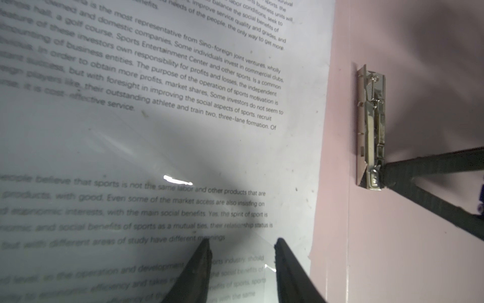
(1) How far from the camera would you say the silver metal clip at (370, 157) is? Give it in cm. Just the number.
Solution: 14.1
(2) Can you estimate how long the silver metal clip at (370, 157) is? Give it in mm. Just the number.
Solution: 96
